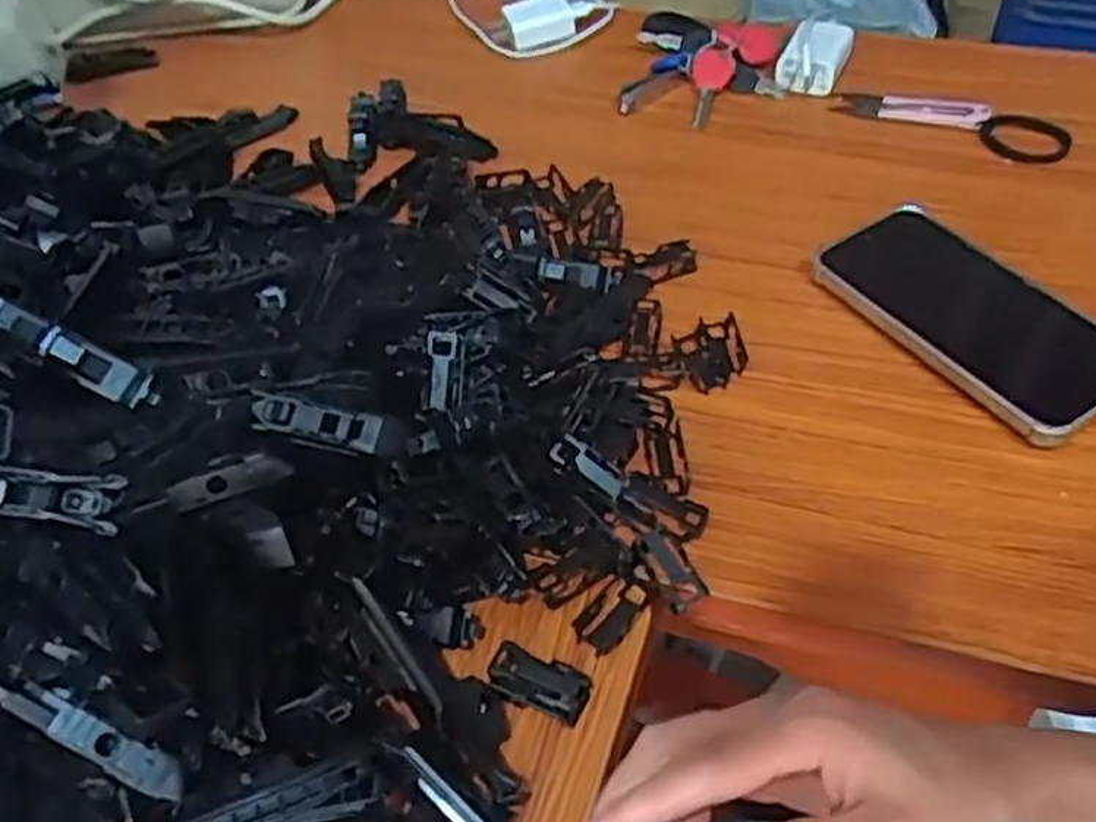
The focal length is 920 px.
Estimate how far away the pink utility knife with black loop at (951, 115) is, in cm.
58.5
